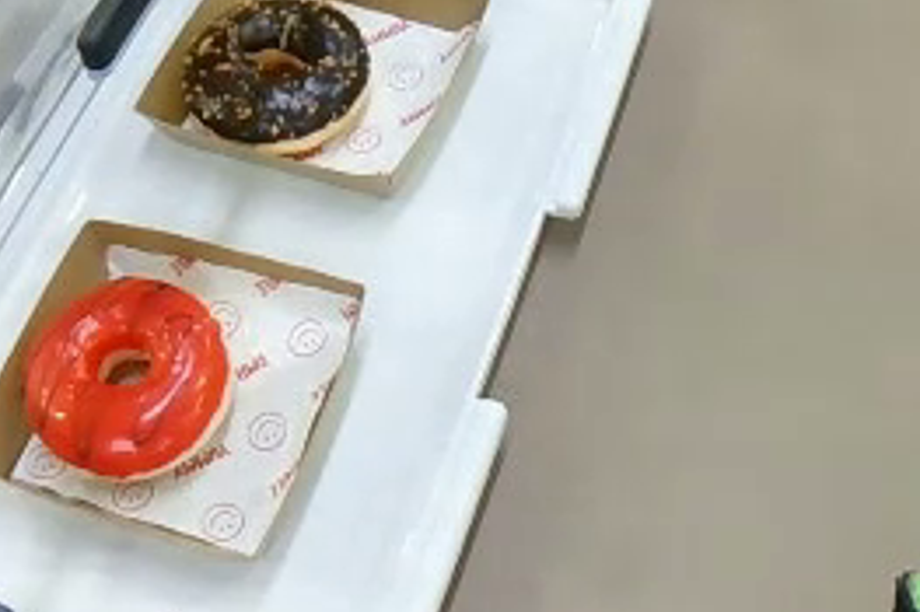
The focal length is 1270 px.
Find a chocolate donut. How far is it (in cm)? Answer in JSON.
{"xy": [281, 68], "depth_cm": 61.6}
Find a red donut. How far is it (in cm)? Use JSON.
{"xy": [127, 382], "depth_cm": 53.1}
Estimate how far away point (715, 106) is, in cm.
62.1
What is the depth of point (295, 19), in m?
0.628
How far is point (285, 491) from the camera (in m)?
0.510
